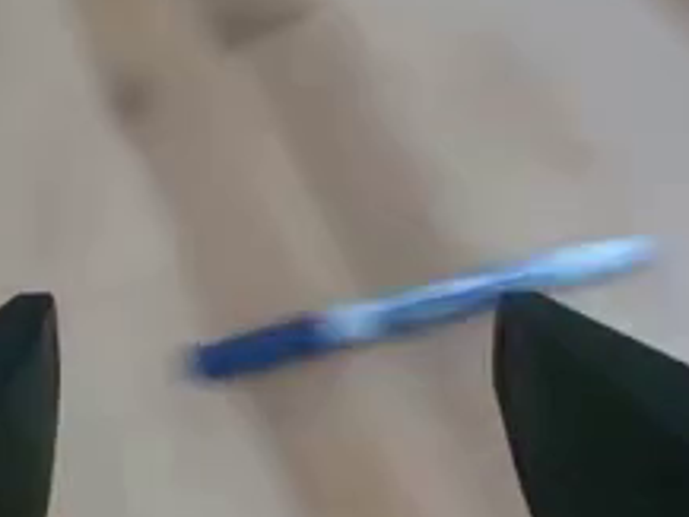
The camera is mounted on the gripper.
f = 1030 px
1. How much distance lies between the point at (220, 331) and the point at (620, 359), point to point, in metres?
0.239 metres.
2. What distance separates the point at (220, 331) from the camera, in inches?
12.7 inches.
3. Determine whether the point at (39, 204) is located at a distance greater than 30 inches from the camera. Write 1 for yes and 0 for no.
0
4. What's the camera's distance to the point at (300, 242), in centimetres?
33.0 centimetres.
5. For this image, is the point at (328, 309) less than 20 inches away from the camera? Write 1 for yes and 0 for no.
1
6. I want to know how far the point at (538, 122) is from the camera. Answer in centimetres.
33.2 centimetres.
